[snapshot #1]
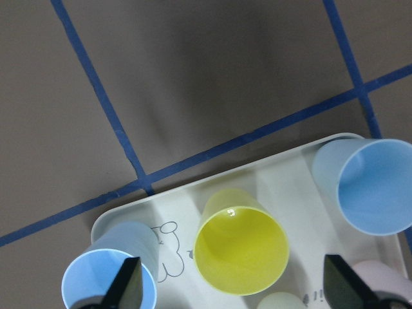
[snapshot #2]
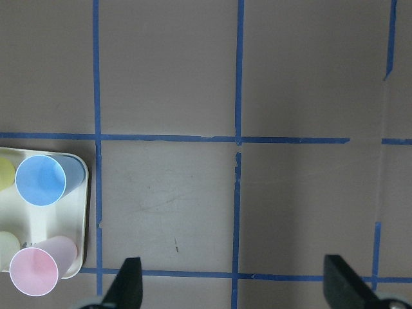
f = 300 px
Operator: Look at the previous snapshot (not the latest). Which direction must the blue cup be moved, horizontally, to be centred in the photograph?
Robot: Left.
